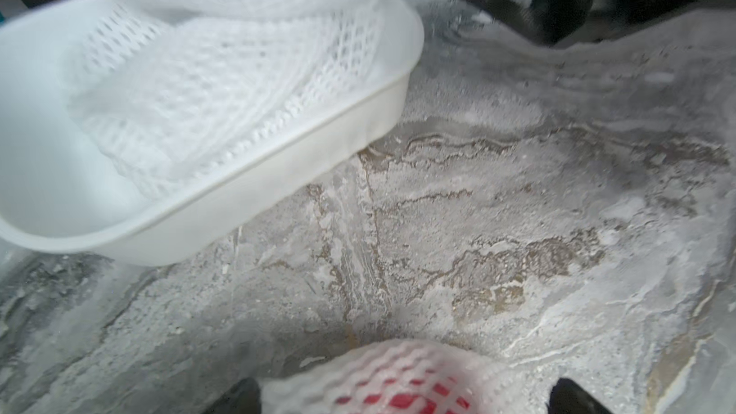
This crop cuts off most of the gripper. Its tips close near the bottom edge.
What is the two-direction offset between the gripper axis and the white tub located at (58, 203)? Left: 19.2 centimeters, up: 2.5 centimeters.
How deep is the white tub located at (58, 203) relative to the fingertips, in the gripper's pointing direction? 9.2 centimeters.
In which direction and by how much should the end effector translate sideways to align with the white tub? Left: 19.2 centimeters.
